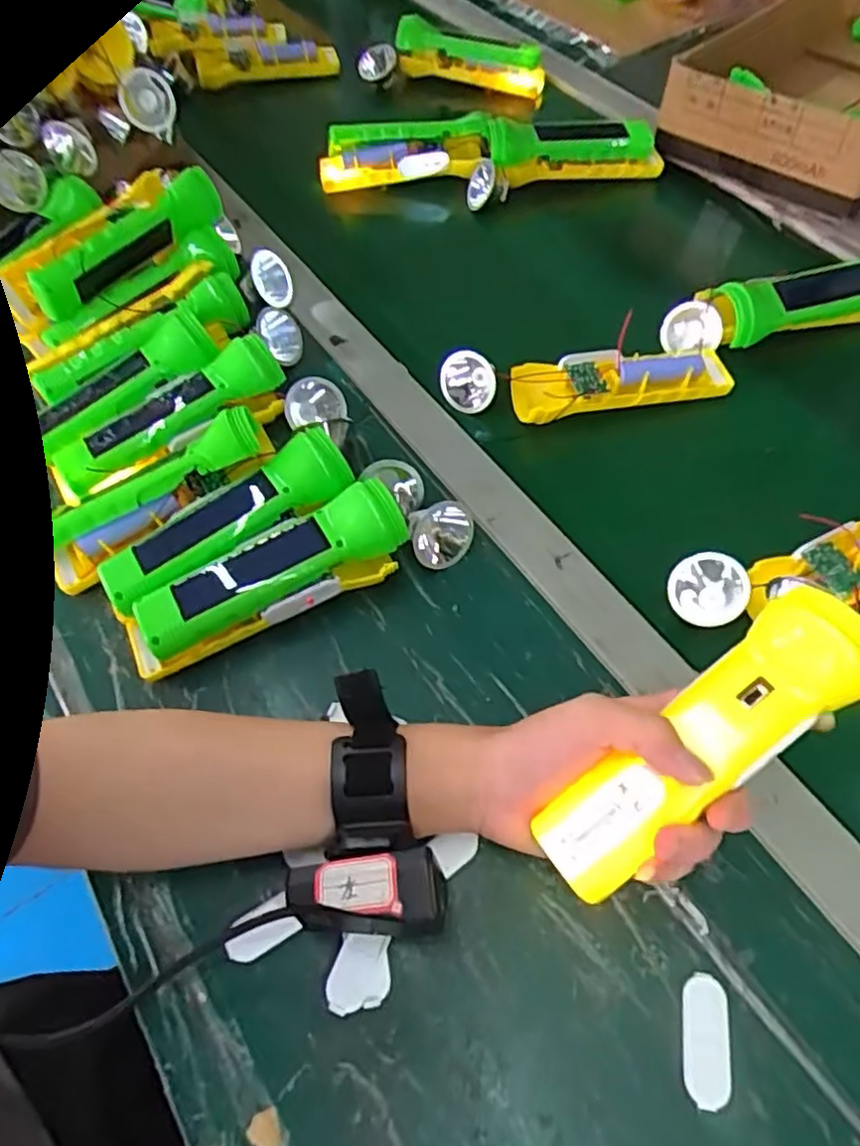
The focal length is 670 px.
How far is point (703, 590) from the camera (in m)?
0.40
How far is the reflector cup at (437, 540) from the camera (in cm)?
42.8
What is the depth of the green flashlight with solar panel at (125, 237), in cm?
51.3
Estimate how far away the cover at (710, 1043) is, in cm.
30.4
